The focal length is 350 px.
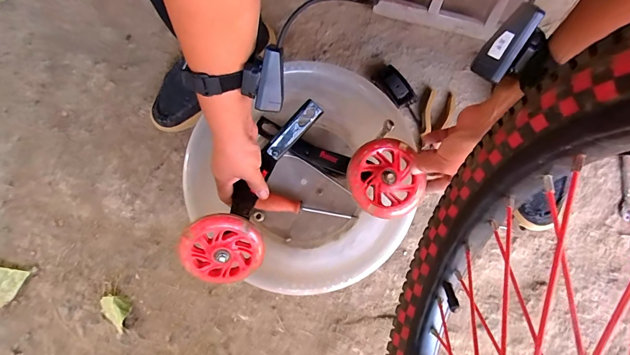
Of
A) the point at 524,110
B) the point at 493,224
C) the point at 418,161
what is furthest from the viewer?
the point at 418,161

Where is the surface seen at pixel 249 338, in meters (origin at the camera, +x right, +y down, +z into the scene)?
(-0.110, 0.269, 0.581)

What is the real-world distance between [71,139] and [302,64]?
1.534ft

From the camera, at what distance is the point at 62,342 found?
58.9 centimetres

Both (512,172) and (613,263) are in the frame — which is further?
(613,263)

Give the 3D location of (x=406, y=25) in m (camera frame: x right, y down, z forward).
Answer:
(0.180, -0.298, 0.684)

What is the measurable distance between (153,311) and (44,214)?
27.2 centimetres

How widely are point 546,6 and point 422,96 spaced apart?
1.071 ft

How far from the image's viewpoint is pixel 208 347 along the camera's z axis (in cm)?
58.6

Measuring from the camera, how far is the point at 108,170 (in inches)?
25.62

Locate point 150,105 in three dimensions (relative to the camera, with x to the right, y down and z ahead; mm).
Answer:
(-308, -135, 650)

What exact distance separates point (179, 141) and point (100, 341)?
14.36 inches

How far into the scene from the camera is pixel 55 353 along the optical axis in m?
0.585

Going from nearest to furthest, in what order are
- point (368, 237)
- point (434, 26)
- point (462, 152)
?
point (462, 152), point (368, 237), point (434, 26)

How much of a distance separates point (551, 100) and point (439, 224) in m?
0.161

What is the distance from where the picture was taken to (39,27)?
685 mm

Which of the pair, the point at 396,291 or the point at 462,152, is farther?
the point at 396,291

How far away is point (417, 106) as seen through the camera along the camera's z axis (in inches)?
25.42

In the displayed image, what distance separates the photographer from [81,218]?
2.081 ft

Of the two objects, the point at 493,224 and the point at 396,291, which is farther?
the point at 396,291

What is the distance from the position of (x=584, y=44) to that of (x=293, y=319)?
526 mm

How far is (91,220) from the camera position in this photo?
2.071 feet

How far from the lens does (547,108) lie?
20.8 centimetres
